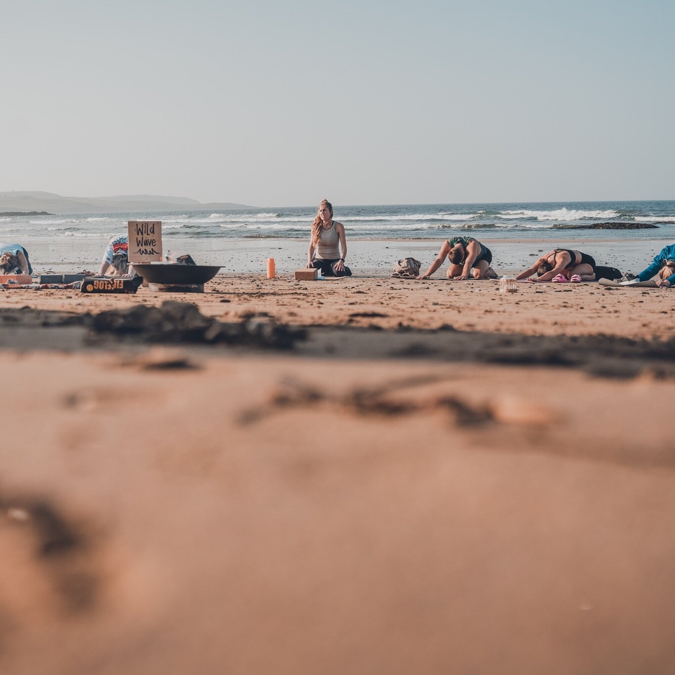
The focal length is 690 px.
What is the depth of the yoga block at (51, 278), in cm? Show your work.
Opposite edges: (39, 279), (62, 278)
Actual size ≈ 29.0 cm
Apparent size = √((62 − 39)² + (279 − 278)²) = 23 px
Distance = focal length × actual size / apparent size = 690 × 29.0 / 23 = 870.0 cm
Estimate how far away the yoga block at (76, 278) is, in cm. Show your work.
Opposite edges: (62, 276), (87, 275)
Actual size ≈ 30.3 cm
Apparent size = √((87 − 62)² + (276 − 275)²) = 25 px
Distance = focal length × actual size / apparent size = 690 × 30.3 / 25 = 836.3 cm
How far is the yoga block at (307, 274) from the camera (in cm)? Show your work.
Opposite edges: (294, 274), (317, 274)
Actual size ≈ 33.9 cm
Apparent size = 317 − 294 = 23 px
Distance = focal length × actual size / apparent size = 690 × 33.9 / 23 = 1017.0 cm
